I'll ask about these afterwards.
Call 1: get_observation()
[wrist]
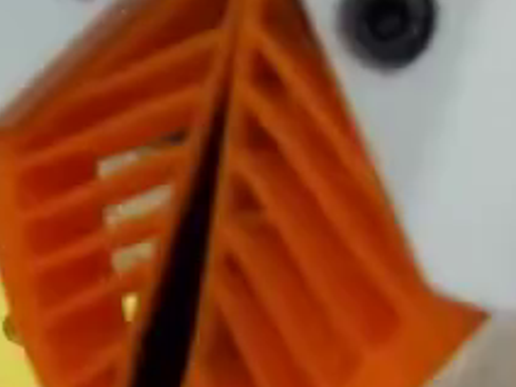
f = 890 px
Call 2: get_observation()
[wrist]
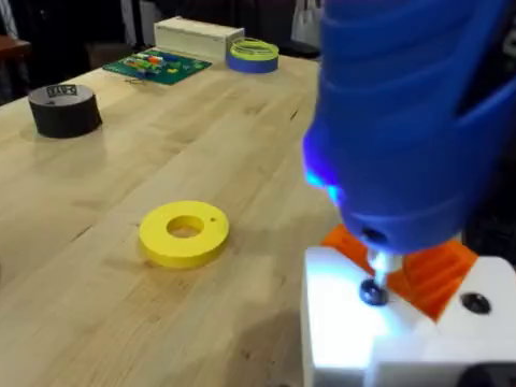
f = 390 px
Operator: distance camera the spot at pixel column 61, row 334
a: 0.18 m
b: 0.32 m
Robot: b
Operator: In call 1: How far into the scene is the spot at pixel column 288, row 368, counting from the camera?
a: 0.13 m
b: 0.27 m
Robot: a
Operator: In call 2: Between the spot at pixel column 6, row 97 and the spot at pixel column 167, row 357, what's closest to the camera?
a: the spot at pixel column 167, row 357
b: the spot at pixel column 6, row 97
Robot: a
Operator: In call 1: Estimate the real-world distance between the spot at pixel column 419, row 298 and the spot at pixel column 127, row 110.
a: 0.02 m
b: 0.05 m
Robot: b
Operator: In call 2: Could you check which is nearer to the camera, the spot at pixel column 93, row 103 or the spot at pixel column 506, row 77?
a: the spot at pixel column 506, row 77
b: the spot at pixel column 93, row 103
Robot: a
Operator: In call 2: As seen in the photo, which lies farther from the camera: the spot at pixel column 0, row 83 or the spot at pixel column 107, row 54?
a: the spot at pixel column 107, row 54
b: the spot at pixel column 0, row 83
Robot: b
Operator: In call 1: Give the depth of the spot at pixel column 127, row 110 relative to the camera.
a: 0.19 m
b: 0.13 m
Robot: b
